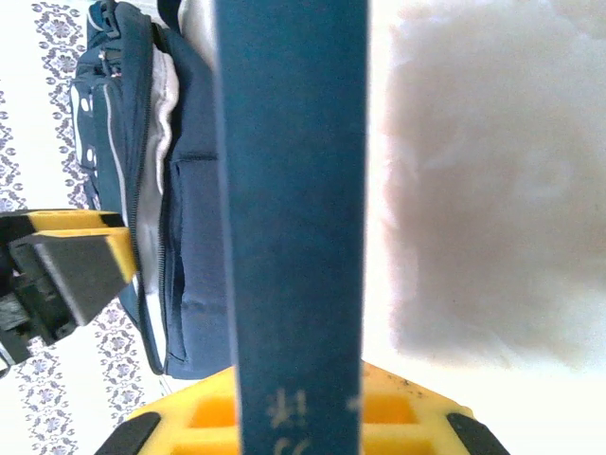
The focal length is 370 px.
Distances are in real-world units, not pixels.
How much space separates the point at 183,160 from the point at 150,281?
0.087 m

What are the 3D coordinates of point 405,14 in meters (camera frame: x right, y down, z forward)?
(0.038, -0.080, 0.136)

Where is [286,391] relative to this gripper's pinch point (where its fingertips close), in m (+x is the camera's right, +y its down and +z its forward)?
(-0.003, -0.014, -0.043)

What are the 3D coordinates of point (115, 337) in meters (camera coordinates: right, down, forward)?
(-0.374, 0.211, 0.734)

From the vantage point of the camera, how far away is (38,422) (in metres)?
0.682

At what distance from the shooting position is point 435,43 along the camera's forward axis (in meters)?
0.128

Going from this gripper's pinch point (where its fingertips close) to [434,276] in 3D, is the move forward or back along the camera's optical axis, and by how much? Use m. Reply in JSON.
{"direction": "forward", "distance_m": 0.052}

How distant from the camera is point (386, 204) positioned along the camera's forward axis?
16.0 centimetres

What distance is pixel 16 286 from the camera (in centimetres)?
20.9

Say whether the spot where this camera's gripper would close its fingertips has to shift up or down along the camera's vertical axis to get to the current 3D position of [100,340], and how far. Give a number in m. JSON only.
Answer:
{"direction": "down", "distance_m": 0.178}

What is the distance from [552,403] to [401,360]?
64mm

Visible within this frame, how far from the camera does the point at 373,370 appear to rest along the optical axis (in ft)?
0.261

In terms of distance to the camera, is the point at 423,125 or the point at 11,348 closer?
the point at 423,125

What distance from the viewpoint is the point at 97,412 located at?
733mm

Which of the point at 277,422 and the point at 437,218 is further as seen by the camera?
the point at 437,218

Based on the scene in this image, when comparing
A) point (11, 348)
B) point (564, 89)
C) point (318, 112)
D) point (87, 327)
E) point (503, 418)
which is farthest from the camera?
point (87, 327)

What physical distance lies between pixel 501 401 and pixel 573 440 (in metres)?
0.022

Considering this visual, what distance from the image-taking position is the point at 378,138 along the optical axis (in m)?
0.158

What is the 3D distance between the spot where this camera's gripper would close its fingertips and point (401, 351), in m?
0.088

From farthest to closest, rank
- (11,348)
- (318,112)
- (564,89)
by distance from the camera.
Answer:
(11,348) → (564,89) → (318,112)

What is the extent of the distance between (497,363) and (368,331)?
0.217 ft

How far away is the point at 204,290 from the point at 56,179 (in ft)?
1.895

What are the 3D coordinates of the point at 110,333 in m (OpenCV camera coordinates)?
(-0.380, 0.200, 0.729)

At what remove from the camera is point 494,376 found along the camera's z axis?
5.14 inches

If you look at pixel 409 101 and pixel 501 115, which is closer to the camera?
pixel 501 115

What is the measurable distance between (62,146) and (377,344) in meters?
0.700

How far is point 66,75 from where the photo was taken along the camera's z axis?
0.653 meters
